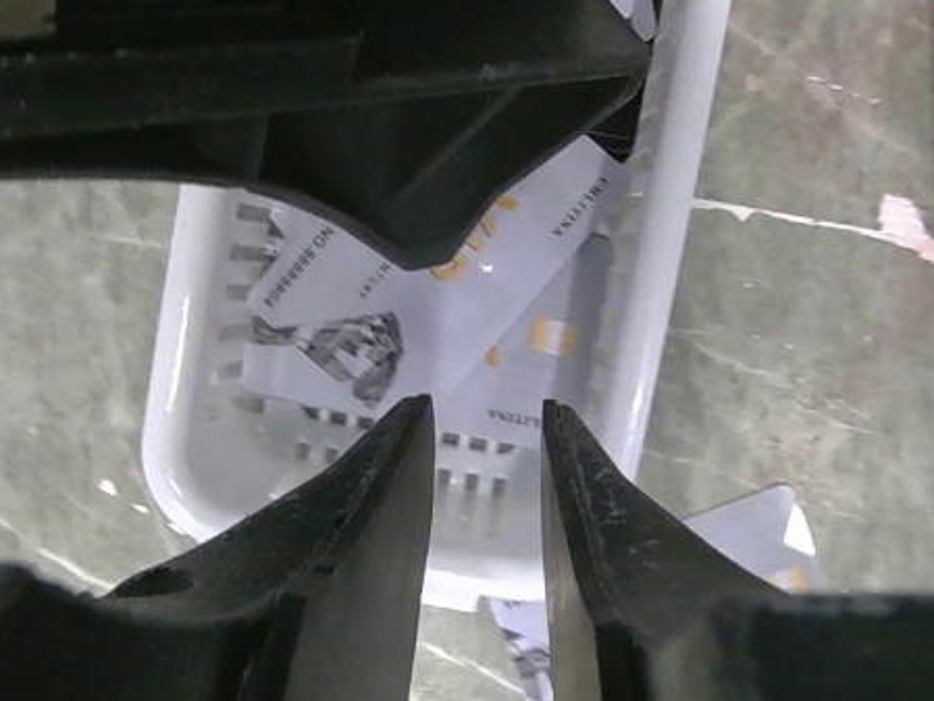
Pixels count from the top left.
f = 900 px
Is the white basket @ (236, 446) currently positioned left of the claw? Format: JSON
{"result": true}
Quick check: if the gripper pushes 2 centimeters straight ahead, do the fingertips stop short of the white basket @ (236, 446)? Format: JSON
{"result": true}
